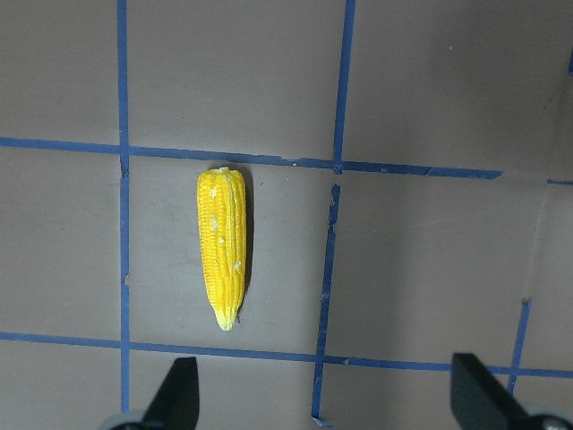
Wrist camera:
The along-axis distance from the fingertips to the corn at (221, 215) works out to 10.6 inches.
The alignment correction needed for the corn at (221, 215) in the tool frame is 3.2 inches to the left and 1.2 inches up.
